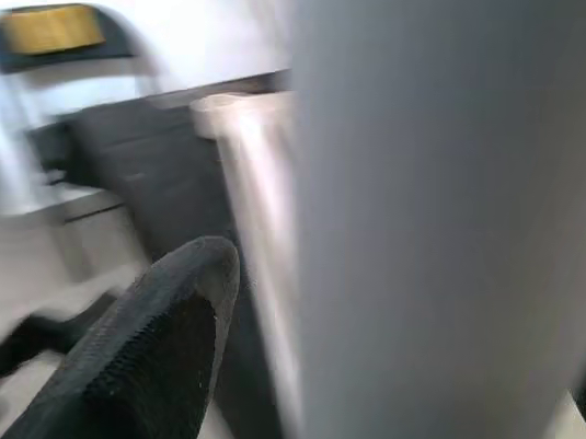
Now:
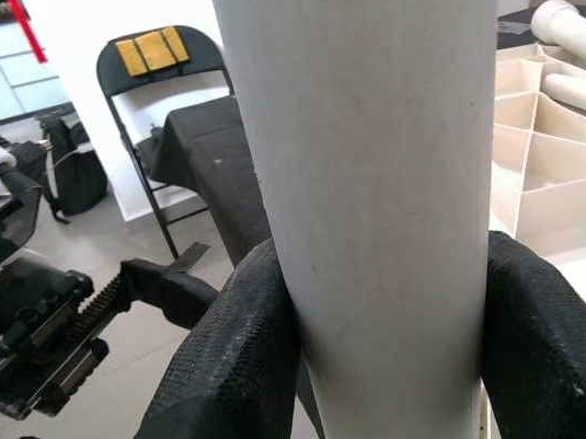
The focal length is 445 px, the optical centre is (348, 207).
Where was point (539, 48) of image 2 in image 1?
hidden
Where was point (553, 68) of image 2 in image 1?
hidden
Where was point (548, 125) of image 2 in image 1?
hidden
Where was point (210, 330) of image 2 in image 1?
on the gripper
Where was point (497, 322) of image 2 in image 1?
on the gripper
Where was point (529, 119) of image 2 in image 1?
hidden
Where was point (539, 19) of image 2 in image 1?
hidden
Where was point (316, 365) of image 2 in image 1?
on the gripper
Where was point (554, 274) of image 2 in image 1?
on the gripper
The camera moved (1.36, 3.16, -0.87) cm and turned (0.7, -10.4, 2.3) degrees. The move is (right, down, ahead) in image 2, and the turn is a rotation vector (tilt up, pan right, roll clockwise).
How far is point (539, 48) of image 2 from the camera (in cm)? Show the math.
Same point in image 1: hidden, so can't triangulate
Depth ~ 54.7 cm
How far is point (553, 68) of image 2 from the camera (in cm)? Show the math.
Same point in image 1: hidden, so can't triangulate
Depth ~ 50.8 cm
